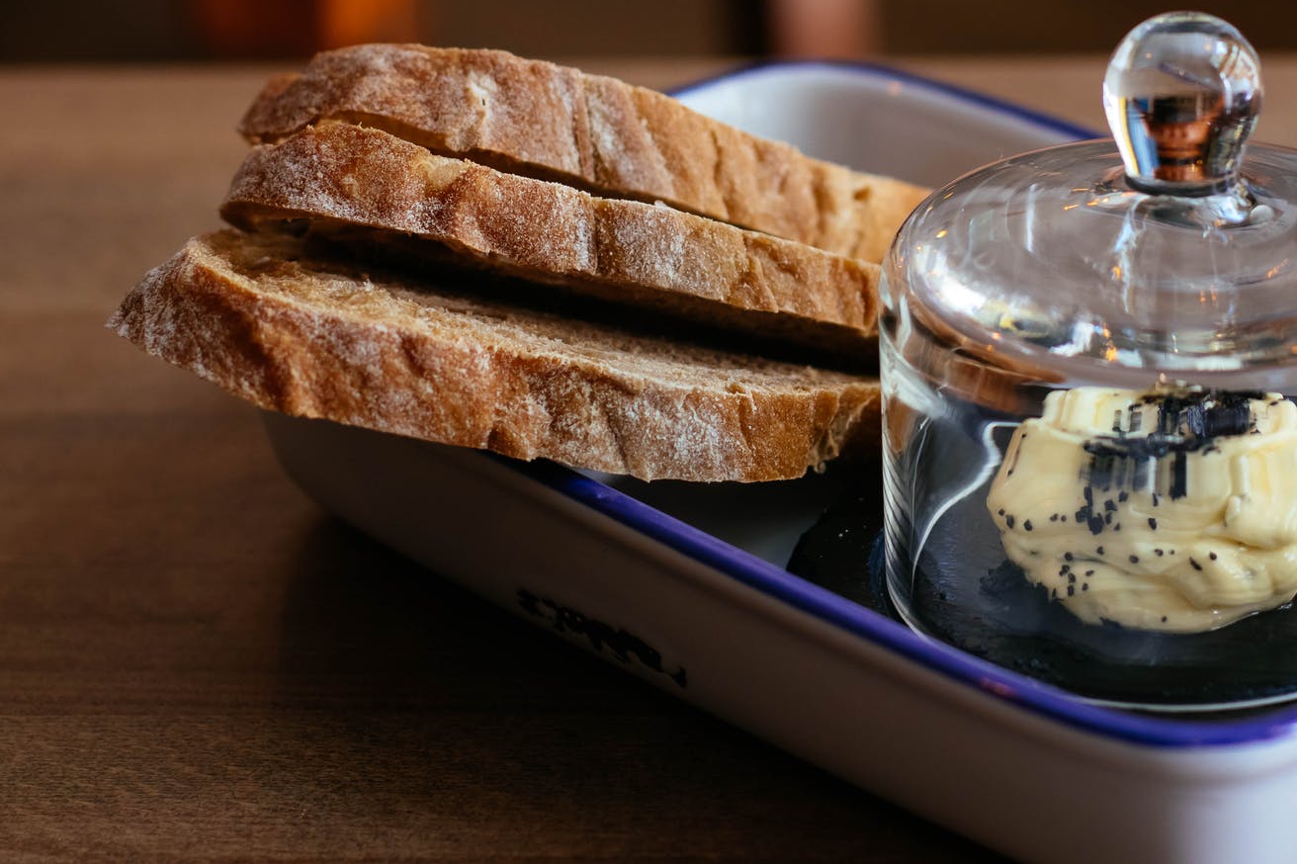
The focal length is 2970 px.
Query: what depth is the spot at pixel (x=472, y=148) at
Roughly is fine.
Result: roughly 476 millimeters
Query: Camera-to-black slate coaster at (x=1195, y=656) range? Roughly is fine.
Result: roughly 431 millimeters
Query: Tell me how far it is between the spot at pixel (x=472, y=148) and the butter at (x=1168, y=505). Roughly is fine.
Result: roughly 128 millimeters
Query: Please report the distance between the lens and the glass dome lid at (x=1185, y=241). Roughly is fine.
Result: roughly 437 millimeters
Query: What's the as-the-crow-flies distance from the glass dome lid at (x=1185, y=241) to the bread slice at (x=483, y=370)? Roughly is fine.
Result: roughly 106 millimeters
